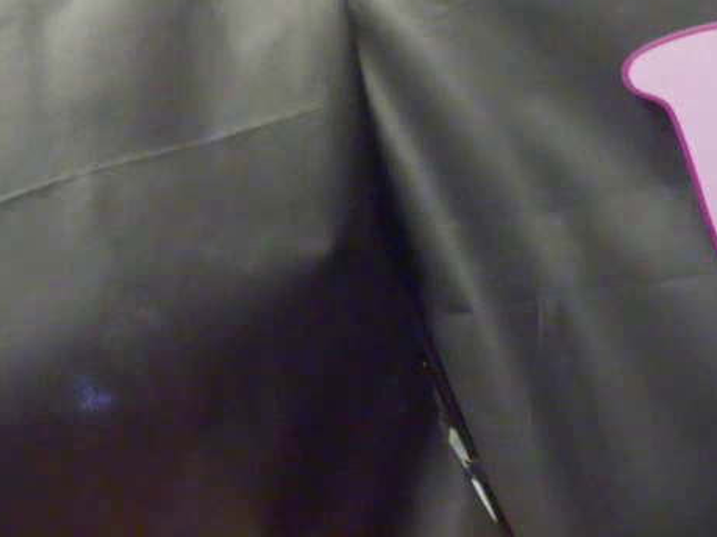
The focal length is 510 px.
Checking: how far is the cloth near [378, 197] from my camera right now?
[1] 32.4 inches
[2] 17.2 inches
2
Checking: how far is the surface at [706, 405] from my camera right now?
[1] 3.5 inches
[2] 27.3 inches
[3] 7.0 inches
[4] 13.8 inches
4
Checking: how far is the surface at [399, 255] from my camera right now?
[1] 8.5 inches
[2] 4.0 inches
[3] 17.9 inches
3
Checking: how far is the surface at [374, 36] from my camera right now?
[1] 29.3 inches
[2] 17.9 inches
2
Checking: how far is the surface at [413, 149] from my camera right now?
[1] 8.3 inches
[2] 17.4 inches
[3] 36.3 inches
2
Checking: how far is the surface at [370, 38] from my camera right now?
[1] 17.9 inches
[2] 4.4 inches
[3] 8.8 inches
1
